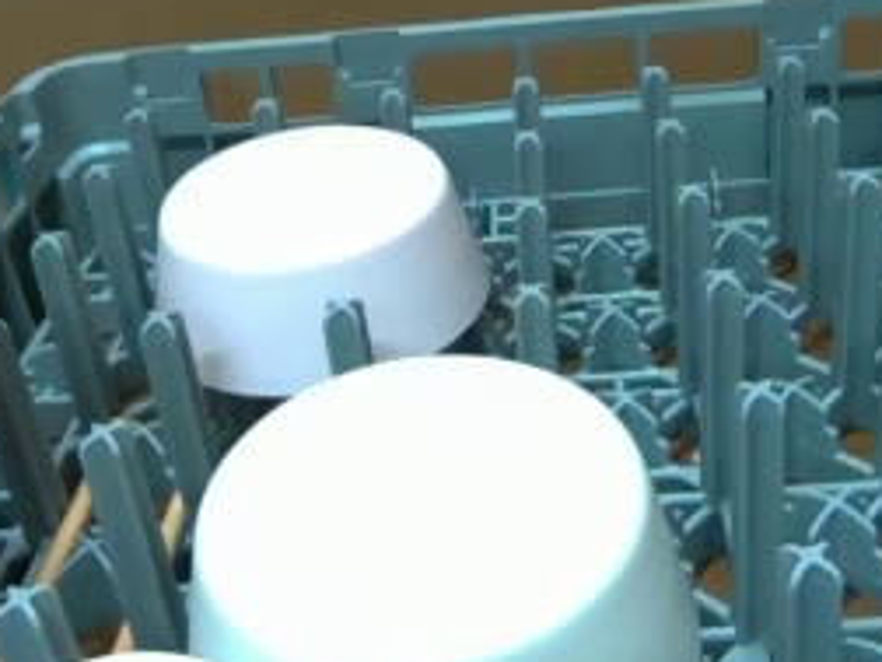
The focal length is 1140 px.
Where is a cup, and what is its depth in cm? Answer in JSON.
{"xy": [439, 593], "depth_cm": 21.3}
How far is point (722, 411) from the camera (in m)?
0.33
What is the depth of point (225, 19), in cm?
60.2
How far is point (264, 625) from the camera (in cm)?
21.3
